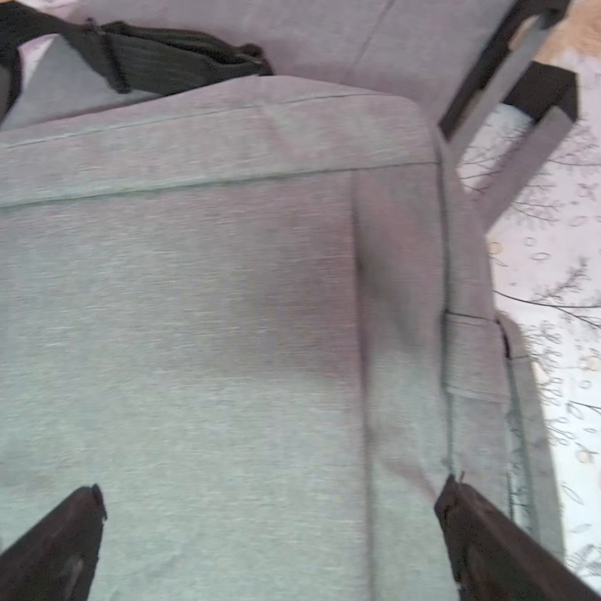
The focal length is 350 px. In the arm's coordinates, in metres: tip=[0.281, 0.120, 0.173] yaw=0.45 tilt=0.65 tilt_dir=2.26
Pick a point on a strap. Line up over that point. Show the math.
Strap: pixel (152, 60)
Spot straight below the gripper: (302, 447)
Gap right in the image ≈ -0.097 m
Gap up in the image ≈ 0.223 m
Image right, in the arm's axes = (cos(yaw), sin(yaw)) = (cos(0.45), sin(0.45)) = (0.900, 0.435)
Image up, in the arm's axes = (-sin(yaw), cos(yaw)) = (-0.435, 0.900)
Move = gap right × image right + gap up × image up = -0.097 × (0.900, 0.435) + 0.223 × (-0.435, 0.900) = (-0.184, 0.159) m
New position = tip + move = (0.281, 0.120) + (-0.184, 0.159) = (0.097, 0.279) m
Distance to move = √((-0.184)² + 0.159²) = 0.243 m
Lined up before the move (within 0.02 m)? 0.243 ≥ 0.02, so no
